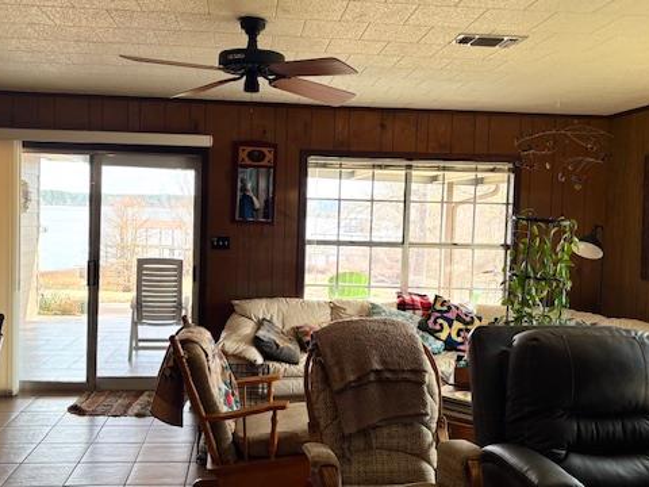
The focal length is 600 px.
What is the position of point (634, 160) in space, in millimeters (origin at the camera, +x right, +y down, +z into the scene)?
(2594, -697, 5156)

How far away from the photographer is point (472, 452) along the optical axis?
2.34 metres

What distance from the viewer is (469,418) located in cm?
296

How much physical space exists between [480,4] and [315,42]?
95 cm

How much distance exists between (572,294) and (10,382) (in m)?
4.88

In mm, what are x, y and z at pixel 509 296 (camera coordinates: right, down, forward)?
(957, 278, 3160)

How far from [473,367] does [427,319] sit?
2.32 m

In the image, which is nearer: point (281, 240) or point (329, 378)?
point (329, 378)

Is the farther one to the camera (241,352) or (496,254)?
(496,254)

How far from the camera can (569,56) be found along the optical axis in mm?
3554

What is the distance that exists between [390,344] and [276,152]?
2732 mm

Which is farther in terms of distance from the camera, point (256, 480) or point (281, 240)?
point (281, 240)

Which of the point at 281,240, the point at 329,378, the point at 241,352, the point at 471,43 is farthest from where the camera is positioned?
the point at 281,240

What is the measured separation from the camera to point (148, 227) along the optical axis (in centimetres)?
495

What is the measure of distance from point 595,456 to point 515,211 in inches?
126

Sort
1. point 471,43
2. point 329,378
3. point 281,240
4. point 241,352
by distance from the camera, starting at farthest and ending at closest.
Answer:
1. point 281,240
2. point 241,352
3. point 471,43
4. point 329,378

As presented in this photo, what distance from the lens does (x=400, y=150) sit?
5216mm

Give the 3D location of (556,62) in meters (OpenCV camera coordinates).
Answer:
(1.40, -1.10, 3.71)

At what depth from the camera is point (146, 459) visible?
3584 millimetres

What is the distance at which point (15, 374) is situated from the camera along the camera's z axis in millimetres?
4665

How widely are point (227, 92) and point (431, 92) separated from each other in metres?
1.57

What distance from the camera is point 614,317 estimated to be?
5.33 m

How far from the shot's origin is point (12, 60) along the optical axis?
3.75 m
